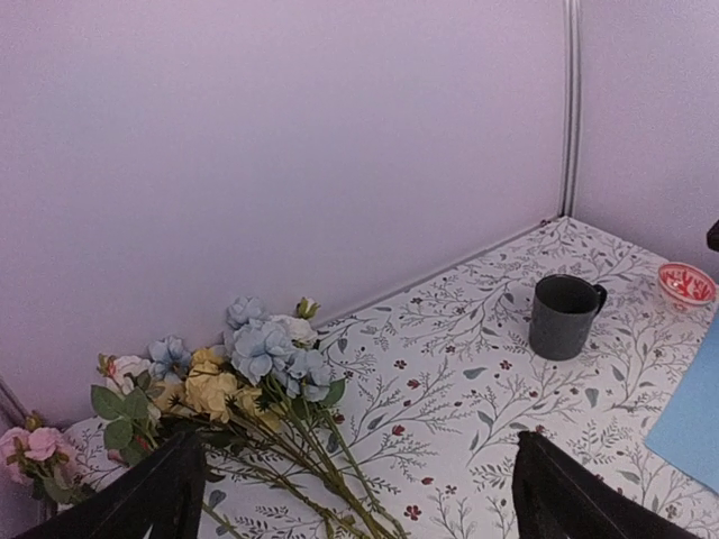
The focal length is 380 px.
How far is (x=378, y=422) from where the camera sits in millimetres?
421

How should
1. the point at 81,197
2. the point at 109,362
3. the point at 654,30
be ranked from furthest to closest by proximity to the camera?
1. the point at 654,30
2. the point at 109,362
3. the point at 81,197

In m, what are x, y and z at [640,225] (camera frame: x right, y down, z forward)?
(0.640, -0.088, 0.695)

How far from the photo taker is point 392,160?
0.570m

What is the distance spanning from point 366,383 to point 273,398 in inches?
4.84

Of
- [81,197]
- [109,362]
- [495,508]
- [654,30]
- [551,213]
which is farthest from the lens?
[551,213]

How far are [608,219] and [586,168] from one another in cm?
13.1

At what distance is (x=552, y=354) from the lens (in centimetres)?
45.5

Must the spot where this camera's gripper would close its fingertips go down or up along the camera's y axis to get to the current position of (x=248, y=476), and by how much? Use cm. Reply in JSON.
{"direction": "down", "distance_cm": 18.2}

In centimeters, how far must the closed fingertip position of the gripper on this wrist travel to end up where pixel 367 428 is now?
35.0

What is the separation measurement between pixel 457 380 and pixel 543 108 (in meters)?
0.603

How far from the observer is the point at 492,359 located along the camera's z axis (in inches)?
19.00

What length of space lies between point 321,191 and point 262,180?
89 mm

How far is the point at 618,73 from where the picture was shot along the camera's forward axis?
613 millimetres

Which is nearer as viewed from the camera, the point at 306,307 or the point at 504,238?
the point at 306,307

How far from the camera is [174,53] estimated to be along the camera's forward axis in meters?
0.363

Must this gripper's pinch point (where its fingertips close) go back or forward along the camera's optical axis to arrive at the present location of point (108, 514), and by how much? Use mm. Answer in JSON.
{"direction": "back", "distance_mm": 42}

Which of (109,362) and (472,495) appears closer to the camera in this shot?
(472,495)

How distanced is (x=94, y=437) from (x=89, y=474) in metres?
0.064

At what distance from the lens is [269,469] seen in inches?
14.74

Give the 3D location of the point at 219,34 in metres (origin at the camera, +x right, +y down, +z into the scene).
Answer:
(-0.162, -0.273, 0.379)

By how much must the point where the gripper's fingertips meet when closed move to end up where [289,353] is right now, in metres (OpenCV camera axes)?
(-0.077, 0.051, 0.336)

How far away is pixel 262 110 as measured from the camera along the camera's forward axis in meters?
0.444

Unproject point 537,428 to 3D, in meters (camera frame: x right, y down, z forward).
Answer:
(0.207, 0.187, 0.377)

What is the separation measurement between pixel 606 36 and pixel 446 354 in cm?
74.0

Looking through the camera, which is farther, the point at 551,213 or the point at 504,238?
the point at 551,213

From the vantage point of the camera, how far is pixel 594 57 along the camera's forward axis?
25.40 inches
